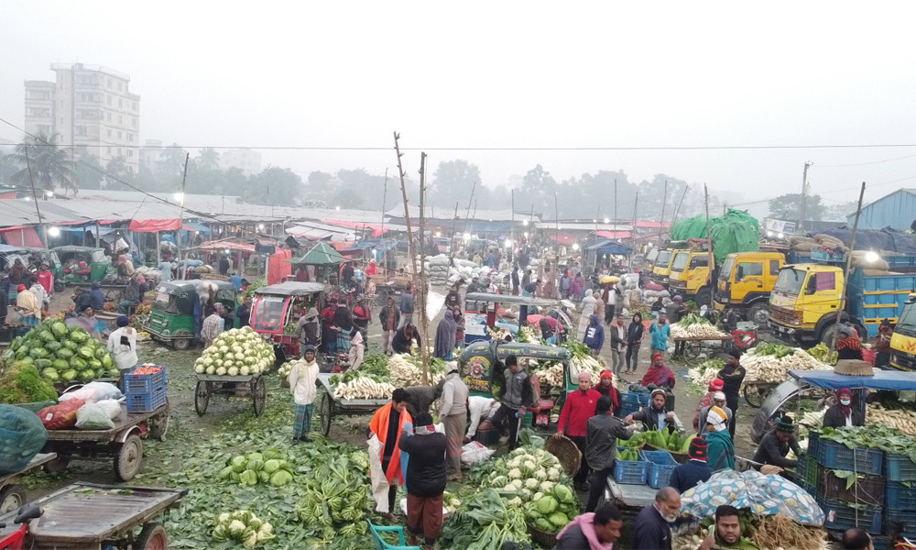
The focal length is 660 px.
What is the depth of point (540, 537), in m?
6.902
